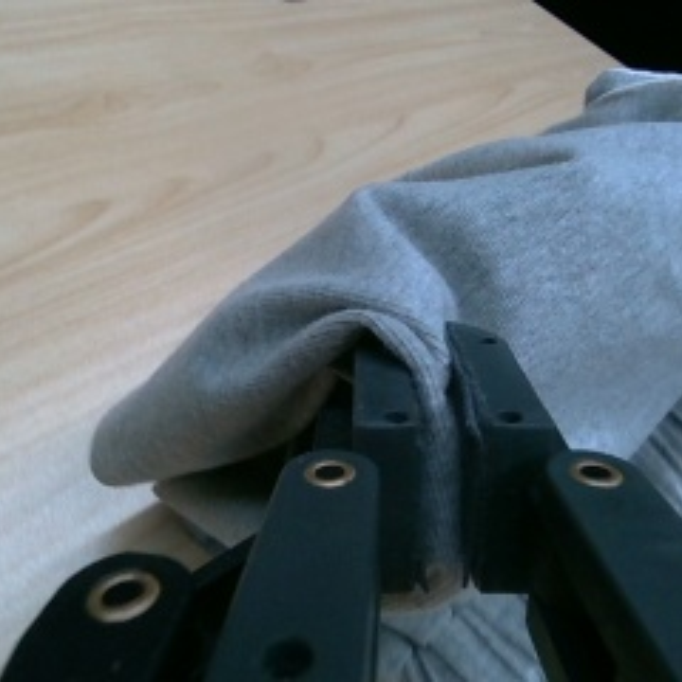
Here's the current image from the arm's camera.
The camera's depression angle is 49 degrees.
